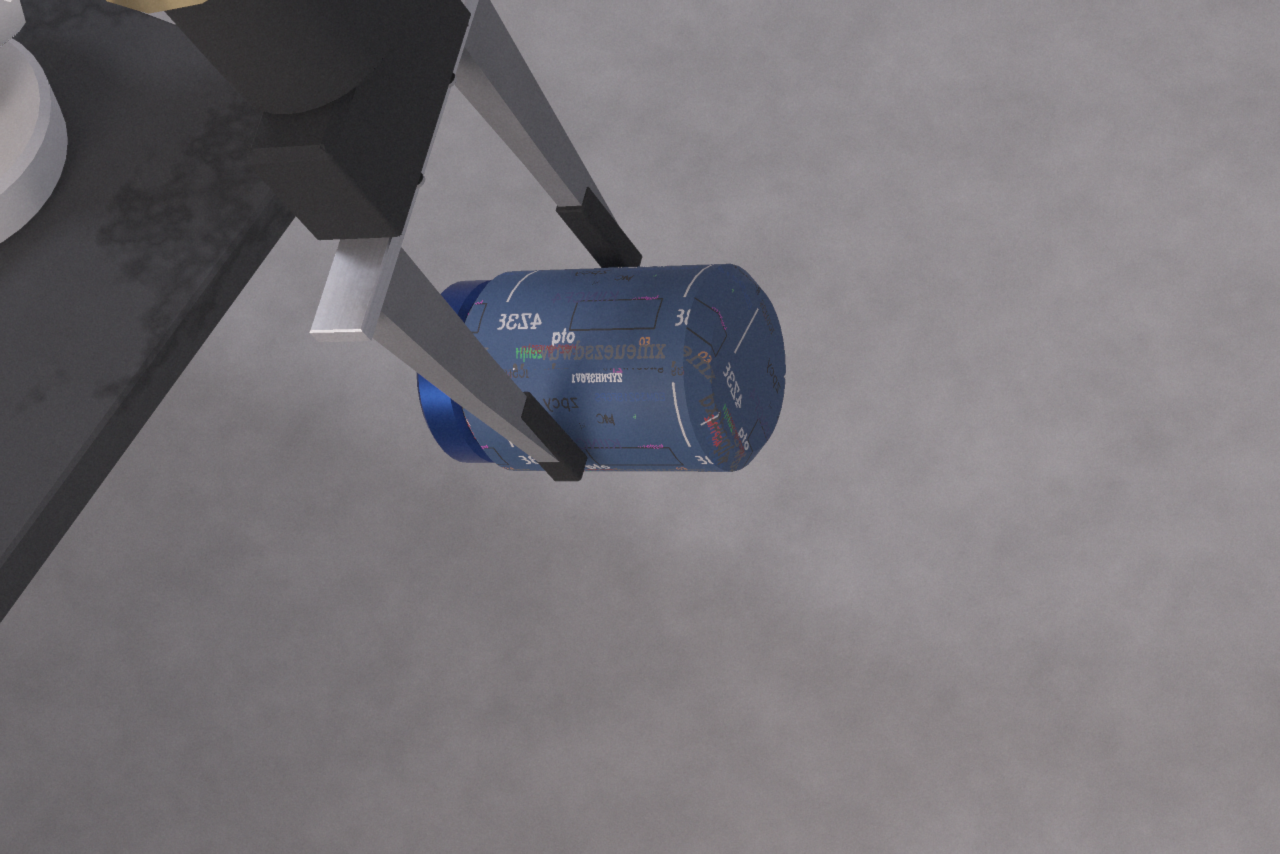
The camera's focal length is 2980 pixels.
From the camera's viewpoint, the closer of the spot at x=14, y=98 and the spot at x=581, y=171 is the spot at x=581, y=171.
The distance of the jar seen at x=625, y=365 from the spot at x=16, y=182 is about 0.52 meters.
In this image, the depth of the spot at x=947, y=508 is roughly 2.03 meters.
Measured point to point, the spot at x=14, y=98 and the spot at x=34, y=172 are 0.04 meters apart.
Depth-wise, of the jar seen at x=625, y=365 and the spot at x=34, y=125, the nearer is the jar seen at x=625, y=365.
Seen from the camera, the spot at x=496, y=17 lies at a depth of 0.87 meters.
